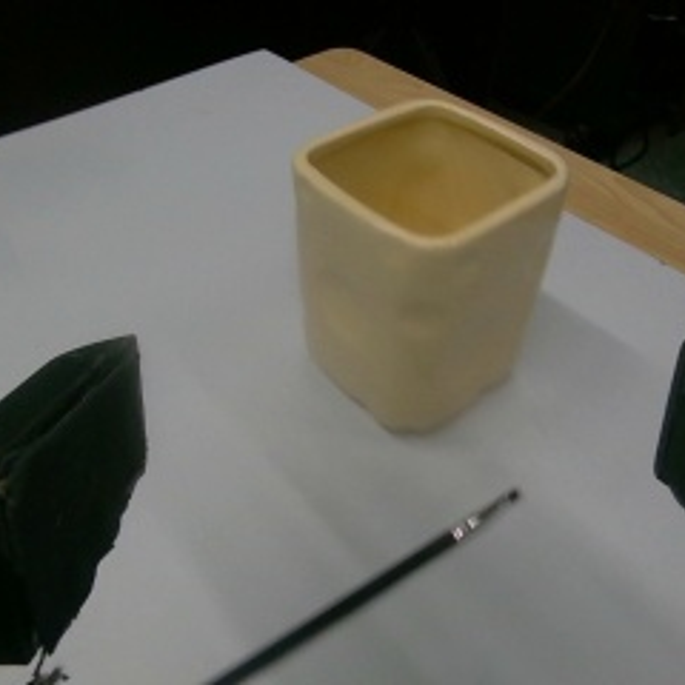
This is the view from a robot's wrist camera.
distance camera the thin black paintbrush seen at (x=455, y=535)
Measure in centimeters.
24.6 cm

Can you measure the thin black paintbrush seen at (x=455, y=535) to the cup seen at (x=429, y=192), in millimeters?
151 mm

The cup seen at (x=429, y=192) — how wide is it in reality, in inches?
3.9 in

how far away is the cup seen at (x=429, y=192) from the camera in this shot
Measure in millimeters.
286 mm

